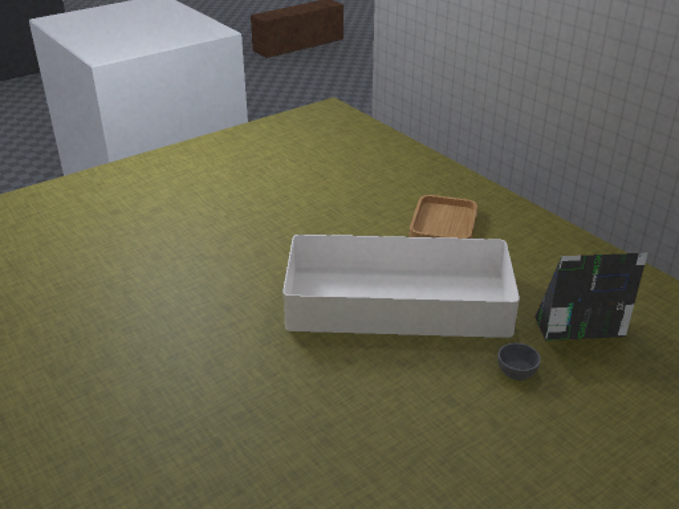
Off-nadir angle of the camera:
56°
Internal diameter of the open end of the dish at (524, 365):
51 mm
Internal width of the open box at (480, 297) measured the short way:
155 mm
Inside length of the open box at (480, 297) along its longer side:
324 mm
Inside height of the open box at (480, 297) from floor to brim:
62 mm
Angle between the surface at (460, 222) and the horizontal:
0°
